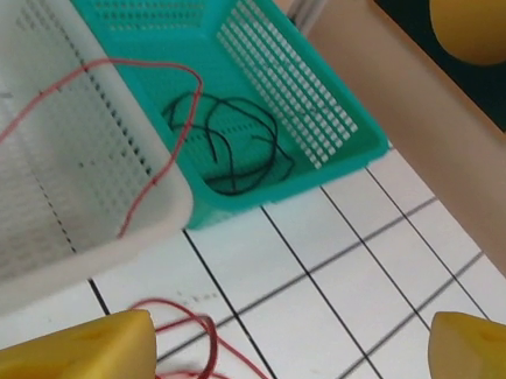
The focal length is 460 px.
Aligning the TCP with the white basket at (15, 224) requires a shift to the left.
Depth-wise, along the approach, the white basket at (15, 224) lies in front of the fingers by 248 millimetres.
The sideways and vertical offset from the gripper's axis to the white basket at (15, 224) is 226 millimetres left and 140 millimetres down.
